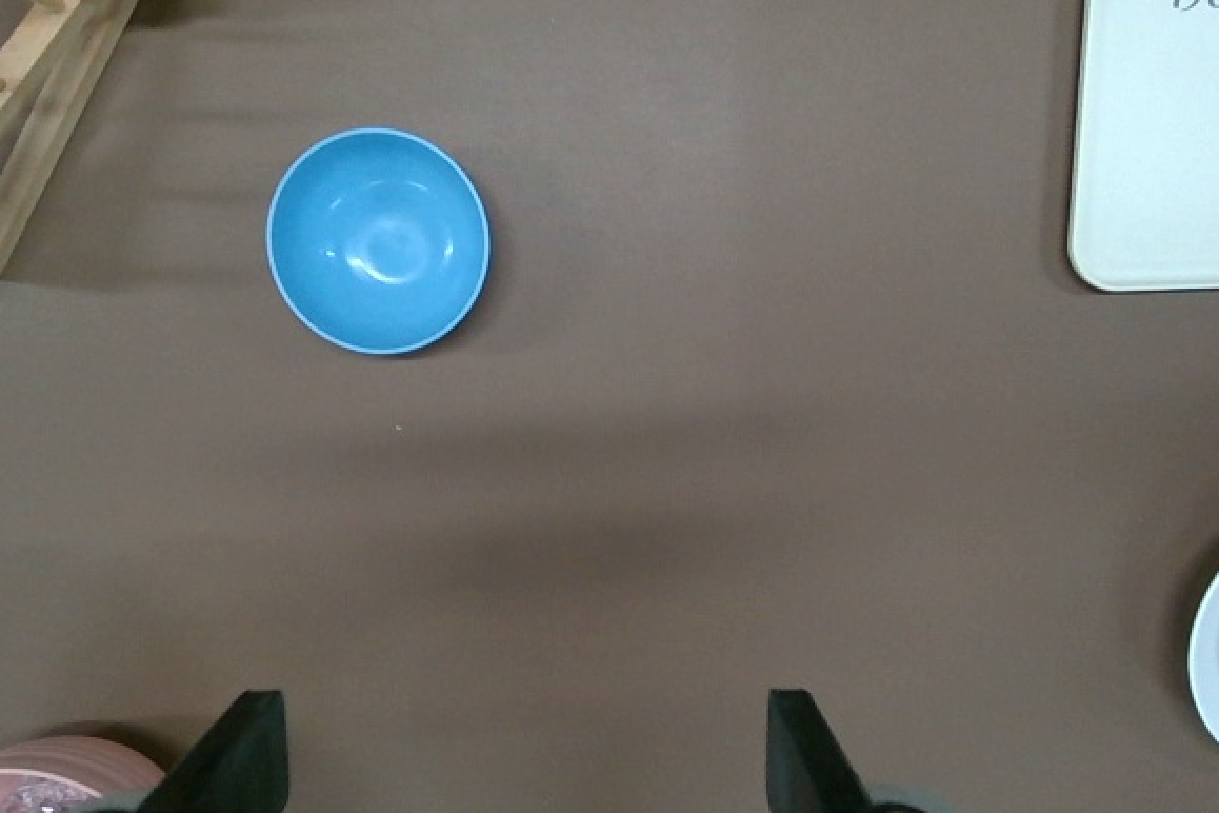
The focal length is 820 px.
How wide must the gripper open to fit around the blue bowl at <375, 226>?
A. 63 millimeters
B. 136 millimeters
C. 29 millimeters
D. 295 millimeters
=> B
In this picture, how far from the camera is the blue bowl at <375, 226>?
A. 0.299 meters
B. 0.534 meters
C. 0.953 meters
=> B
